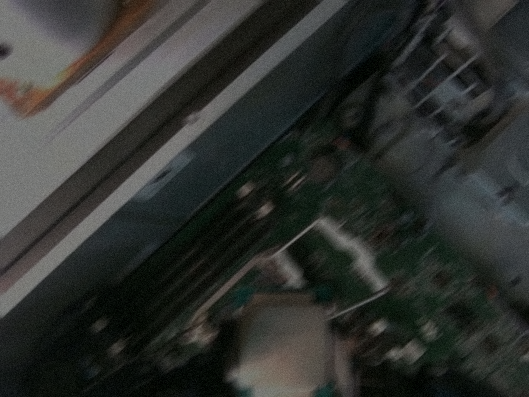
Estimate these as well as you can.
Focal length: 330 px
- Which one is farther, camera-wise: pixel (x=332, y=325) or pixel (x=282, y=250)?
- pixel (x=282, y=250)
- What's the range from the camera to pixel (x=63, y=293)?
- 7.3 inches
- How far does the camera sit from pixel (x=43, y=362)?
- 9.7 inches
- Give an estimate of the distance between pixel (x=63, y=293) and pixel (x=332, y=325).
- 6.0 inches
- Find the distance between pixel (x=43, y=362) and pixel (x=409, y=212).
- 11.9 inches
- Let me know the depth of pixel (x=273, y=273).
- 9.6 inches
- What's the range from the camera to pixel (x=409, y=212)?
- 9.9 inches
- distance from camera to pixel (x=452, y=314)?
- 9.5 inches
